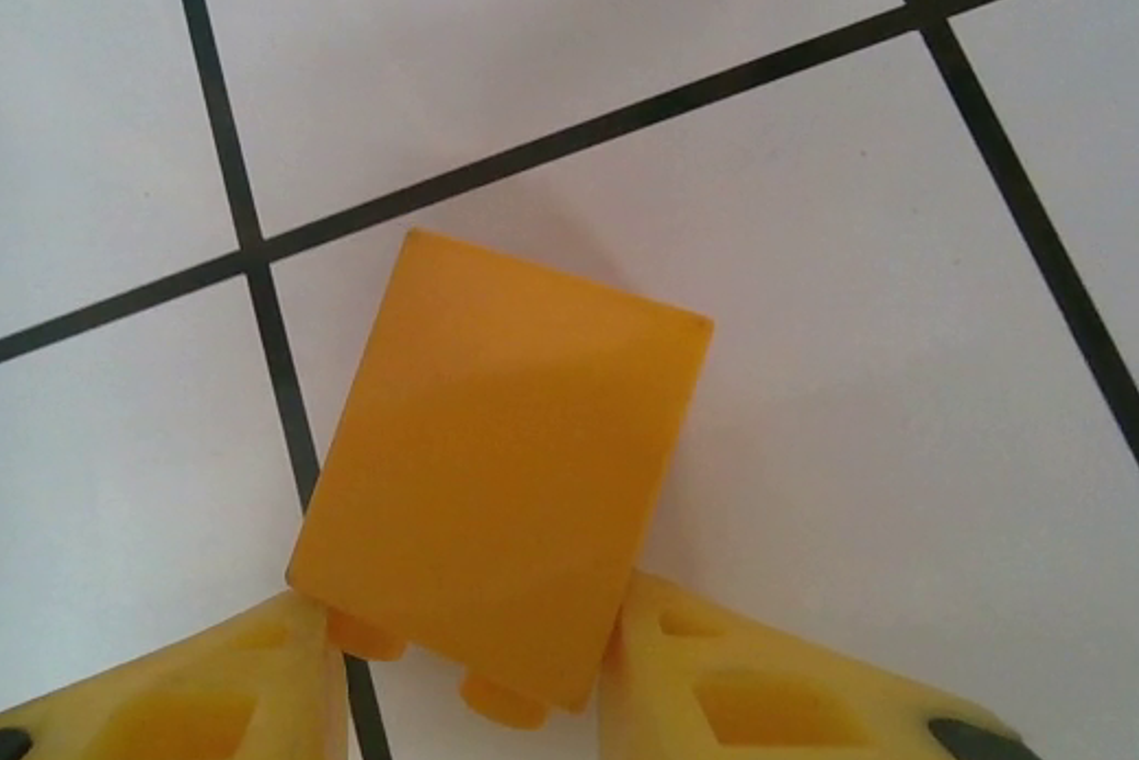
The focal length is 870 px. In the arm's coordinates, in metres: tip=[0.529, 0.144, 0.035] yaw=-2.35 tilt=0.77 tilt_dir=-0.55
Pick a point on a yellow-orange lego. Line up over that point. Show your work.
Yellow-orange lego: pixel (500, 454)
Spot straight below the gripper: (469, 639)
Error right in the picture ≈ 0.008 m
Error up in the picture ≈ 0.018 m
Picture right, in the arm's axes = (cos(yaw), sin(yaw)) = (cos(-2.35), sin(-2.35)) = (-0.703, -0.711)
Picture up, in the arm's axes = (-sin(yaw), cos(yaw)) = (0.711, -0.703)
Move = error right × picture right + error up × picture up = 0.008 × (-0.703, -0.711) + 0.018 × (0.711, -0.703) = (0.007, -0.018) m
Target = tip + move = (0.529, 0.144) + (0.007, -0.018) = (0.536, 0.126) m
Distance to move = √(0.007² + (-0.018)²) = 0.019 m
Lined up before moving (within 0.02 m)? 0.019 < 0.02, so yes
